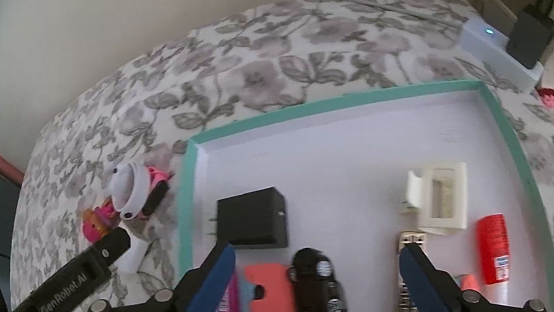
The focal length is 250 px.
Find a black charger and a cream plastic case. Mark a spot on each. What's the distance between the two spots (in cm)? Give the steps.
Black charger: pixel (252, 219), depth: about 17.4 cm
Cream plastic case: pixel (436, 197), depth: about 16.2 cm
Offset across the image: about 13.1 cm
Depth offset = 17.4 - 16.2 = 1.2 cm
Distance = sqrt(offset across the image^2 + depth offset^2) = sqrt(13.1^2 + 1.2^2) = 13.2 cm
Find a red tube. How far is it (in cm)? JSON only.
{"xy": [492, 246], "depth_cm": 14.4}
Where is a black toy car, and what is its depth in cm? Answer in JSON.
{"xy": [321, 301], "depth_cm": 14.2}
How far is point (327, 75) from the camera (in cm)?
25.7
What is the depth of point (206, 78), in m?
0.277
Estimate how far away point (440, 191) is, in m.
0.163
